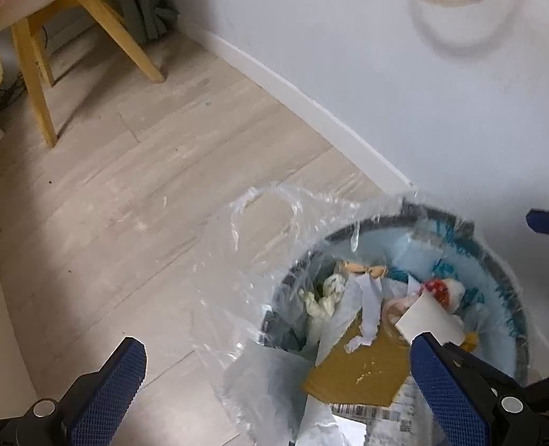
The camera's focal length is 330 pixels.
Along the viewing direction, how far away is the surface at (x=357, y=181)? about 65 centimeters
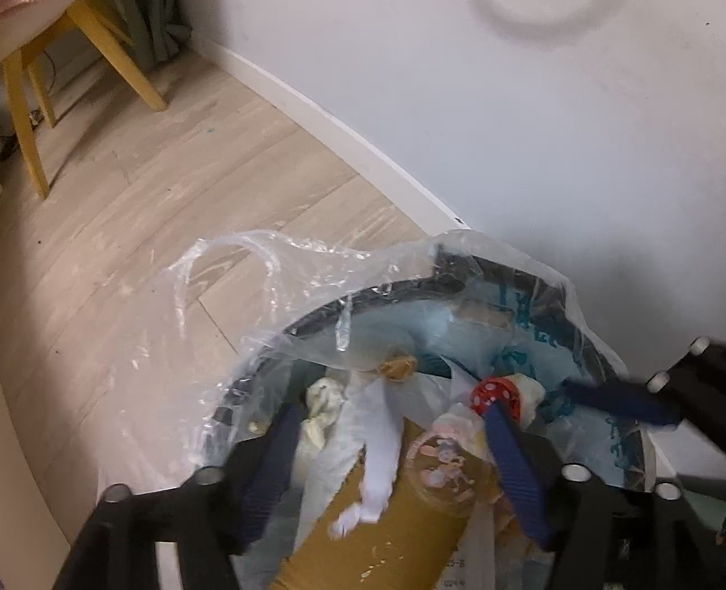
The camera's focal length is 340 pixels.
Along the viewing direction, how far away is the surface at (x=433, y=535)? about 13 centimeters
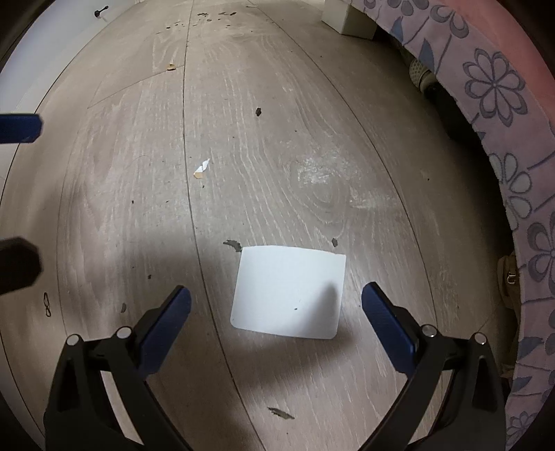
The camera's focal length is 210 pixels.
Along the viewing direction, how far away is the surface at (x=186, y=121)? about 20 centimeters
